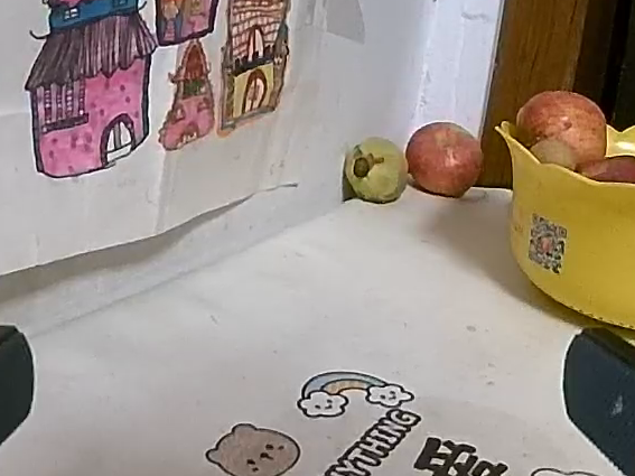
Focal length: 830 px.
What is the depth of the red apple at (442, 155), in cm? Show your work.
Real size ≈ 6.3 cm
Endpoints: (442, 122), (442, 195)
Apparent size = 195 - 122 = 73 px
Depth = focal length × real size / apparent size = 830 × 6.3 / 73 = 71.6 cm
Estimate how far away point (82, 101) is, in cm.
37.7
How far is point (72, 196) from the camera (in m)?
0.378
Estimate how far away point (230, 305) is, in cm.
44.9
